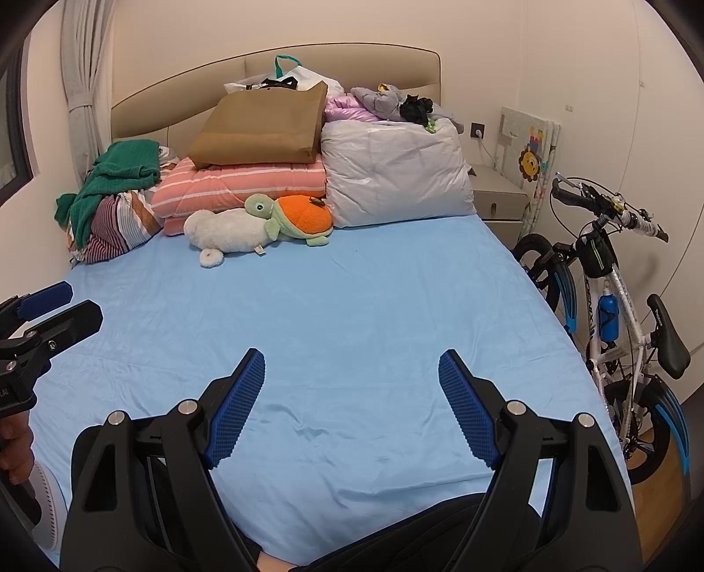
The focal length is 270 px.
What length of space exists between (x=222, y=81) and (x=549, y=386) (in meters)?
1.513

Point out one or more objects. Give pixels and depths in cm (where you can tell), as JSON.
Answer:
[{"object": "bicycle", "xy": [607, 282]}, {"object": "nightstand", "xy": [497, 194], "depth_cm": 110.5}]

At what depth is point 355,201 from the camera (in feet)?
2.384

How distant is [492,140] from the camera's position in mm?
1259

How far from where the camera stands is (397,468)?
315 millimetres

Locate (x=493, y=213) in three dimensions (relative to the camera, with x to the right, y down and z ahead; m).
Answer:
(0.691, -0.338, 1.159)

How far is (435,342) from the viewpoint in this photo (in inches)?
19.02

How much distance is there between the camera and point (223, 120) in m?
0.696

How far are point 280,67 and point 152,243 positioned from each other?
84.9 centimetres

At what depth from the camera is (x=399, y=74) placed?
911 mm

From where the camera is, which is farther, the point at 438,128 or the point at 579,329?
the point at 579,329

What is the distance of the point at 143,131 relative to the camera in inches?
35.47

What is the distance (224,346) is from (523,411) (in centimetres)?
51.3

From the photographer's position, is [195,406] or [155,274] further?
[155,274]

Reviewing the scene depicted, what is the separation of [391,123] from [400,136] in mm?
71

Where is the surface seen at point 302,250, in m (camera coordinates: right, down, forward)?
(-0.129, -0.088, 0.707)

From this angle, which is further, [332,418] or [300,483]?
[332,418]

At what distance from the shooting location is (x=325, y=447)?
0.344 meters
